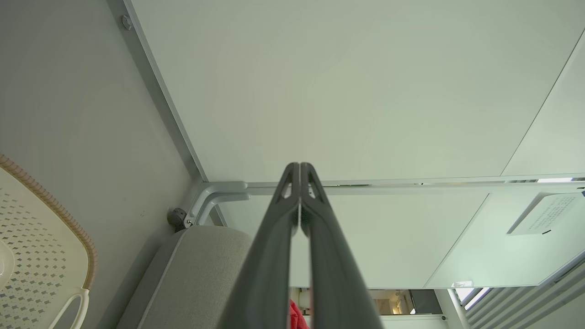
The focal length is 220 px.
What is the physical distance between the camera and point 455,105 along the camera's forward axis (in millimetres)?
632

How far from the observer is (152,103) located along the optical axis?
695 mm

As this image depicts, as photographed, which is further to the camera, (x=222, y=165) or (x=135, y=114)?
(x=222, y=165)

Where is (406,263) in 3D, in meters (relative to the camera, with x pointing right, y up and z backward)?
(0.602, -0.557, -1.178)

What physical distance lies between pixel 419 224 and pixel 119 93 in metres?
1.175

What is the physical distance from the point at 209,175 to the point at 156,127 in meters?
0.258

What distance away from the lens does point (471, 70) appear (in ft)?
1.858

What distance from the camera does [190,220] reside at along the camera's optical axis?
78.0 cm

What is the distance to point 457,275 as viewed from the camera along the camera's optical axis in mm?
1258

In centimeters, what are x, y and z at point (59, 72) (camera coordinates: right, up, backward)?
(-46.3, 17.1, -41.8)

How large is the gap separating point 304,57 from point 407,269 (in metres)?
1.239

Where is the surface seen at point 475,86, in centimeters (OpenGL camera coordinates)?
(49.4, 19.7, -59.0)

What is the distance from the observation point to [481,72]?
0.567 m

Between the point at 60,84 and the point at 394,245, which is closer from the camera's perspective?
the point at 60,84

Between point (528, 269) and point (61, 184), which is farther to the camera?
point (528, 269)

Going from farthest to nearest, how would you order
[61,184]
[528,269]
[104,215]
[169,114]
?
[528,269]
[169,114]
[104,215]
[61,184]

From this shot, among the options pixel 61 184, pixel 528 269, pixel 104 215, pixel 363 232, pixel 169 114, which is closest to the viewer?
pixel 61 184

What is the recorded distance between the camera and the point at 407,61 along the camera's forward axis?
22.43 inches

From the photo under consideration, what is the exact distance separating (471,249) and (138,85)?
5.063 feet

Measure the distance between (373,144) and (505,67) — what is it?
39.0 cm

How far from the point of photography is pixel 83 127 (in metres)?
0.469

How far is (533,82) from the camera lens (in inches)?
22.50

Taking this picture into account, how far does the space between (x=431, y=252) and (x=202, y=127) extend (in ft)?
3.938
